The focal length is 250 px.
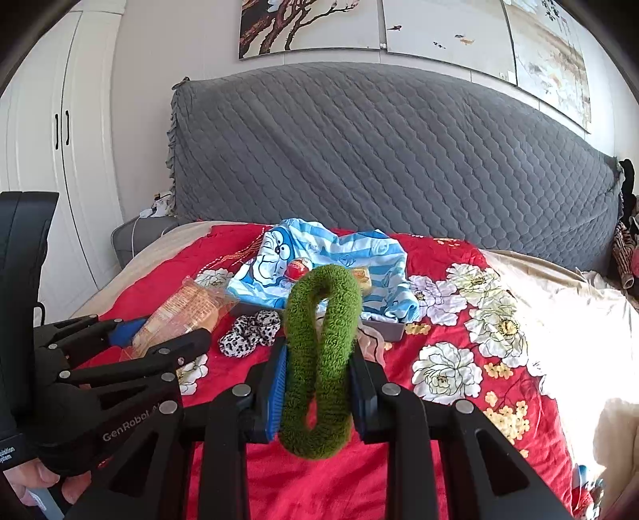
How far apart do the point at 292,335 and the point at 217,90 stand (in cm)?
96.5

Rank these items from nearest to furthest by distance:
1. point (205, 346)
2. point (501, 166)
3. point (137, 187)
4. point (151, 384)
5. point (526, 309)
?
point (151, 384) → point (205, 346) → point (526, 309) → point (501, 166) → point (137, 187)

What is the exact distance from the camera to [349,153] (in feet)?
2.223

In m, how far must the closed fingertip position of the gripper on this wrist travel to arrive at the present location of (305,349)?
0.026

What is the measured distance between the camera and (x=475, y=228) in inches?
26.92

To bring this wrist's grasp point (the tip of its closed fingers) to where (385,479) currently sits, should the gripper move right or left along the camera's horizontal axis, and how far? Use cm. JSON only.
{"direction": "right", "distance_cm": 6.8}

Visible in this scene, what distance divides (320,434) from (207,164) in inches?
36.06

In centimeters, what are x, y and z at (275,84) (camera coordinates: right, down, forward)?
(-13.9, -65.0, 61.8)

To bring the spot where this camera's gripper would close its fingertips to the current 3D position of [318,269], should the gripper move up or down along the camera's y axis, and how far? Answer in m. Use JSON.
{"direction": "up", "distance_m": 0.042}

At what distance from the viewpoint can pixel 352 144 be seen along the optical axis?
26.19 inches

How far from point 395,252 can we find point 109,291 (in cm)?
68.9

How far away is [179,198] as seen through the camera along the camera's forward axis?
0.836m

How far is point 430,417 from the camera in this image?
0.065 metres

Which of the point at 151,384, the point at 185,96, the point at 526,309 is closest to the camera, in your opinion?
the point at 151,384

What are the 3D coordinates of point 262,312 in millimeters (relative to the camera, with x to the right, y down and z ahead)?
(-85, 50, 370)

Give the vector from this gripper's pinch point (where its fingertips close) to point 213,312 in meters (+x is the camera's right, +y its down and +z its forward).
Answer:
(-0.076, -0.013, 0.036)

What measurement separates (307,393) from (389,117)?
0.779m

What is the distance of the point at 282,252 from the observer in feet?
1.781

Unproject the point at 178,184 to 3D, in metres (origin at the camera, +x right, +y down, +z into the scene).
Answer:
(-0.556, -0.380, 0.815)

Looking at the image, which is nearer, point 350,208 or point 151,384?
point 151,384

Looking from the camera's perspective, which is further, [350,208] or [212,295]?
[350,208]

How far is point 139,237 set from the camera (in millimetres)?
876

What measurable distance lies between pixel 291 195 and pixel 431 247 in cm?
46.4

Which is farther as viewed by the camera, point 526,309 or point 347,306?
point 526,309

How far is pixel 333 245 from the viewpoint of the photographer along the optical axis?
532 mm

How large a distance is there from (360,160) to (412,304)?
1.763 feet

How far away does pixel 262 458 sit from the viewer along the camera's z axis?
202 millimetres
